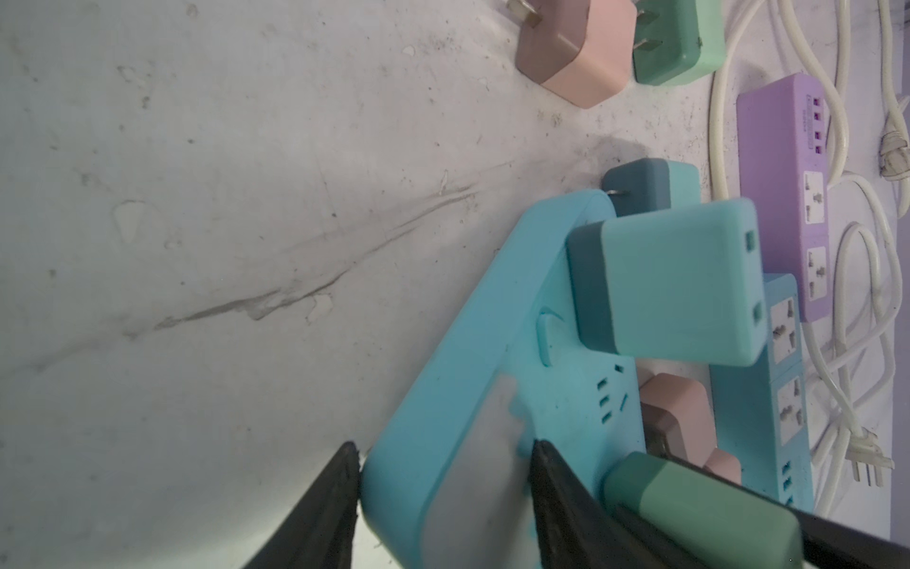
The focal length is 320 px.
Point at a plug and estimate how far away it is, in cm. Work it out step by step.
Position in the image: (573, 56)
Edge pixels: (516, 54), (631, 54)
Span in pixels = 631 − 516 = 115 px
Actual span ≈ 5.1 cm
Depth = focal length × actual span ÷ span in pixels = 320 × 5.1 ÷ 115 = 14.2 cm
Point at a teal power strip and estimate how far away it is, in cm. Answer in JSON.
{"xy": [759, 394], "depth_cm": 19.9}
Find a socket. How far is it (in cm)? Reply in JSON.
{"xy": [778, 111], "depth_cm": 21.8}
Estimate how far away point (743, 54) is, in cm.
24.3
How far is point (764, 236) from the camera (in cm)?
23.0
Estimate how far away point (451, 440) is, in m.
0.08
